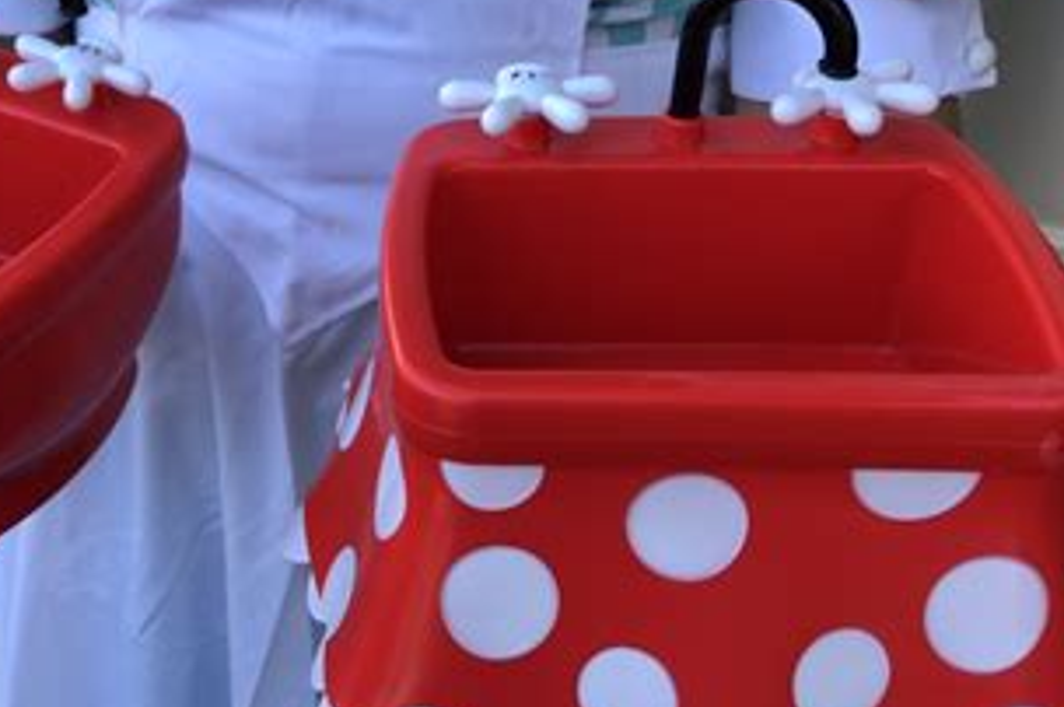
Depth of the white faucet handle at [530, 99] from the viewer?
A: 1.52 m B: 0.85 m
B
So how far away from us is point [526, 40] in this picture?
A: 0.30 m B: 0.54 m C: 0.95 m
C
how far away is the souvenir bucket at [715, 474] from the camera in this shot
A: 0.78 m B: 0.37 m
A
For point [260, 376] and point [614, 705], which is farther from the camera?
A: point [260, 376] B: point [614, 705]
A
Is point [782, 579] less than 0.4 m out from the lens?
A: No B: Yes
A
